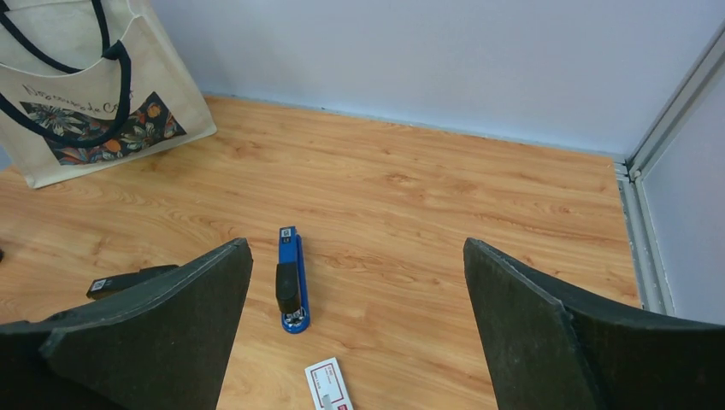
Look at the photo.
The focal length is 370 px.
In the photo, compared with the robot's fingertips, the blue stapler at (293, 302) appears lower.
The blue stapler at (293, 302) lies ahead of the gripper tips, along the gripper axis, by 10 centimeters.
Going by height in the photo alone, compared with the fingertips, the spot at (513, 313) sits lower.
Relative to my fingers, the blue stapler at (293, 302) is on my left.
